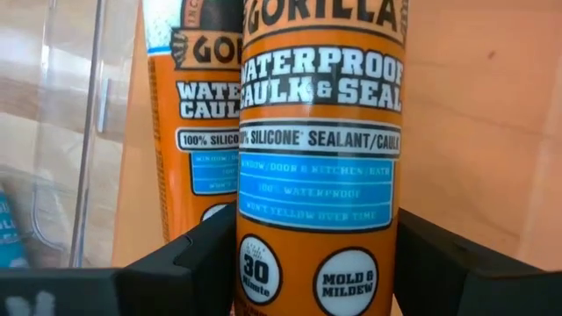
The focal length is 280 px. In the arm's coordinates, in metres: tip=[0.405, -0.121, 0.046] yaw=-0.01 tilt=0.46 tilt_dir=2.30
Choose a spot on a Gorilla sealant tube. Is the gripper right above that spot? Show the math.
Gorilla sealant tube: at (318, 150)
Spot straight below the gripper: (308, 203)
Error right in the image ~ 0.012 m
Error up in the image ~ 0.021 m
Image right, in the arm's axes = (cos(yaw), sin(yaw)) = (cos(-0.01), sin(-0.01)) = (1.000, -0.010)
Image up, in the arm's axes = (-sin(yaw), cos(yaw)) = (0.010, 1.000)
Move = error right * image right + error up * image up = 0.012 * (1.000, -0.010) + 0.021 * (0.010, 1.000) = (0.012, 0.021) m
New position = tip + move = (0.405, -0.121) + (0.012, 0.021) = (0.417, -0.100) m
Distance to move = sqrt(0.012**2 + 0.021**2) = 0.024 m
Lined up (within 0.02 m)? 0.024 >= 0.02, so no
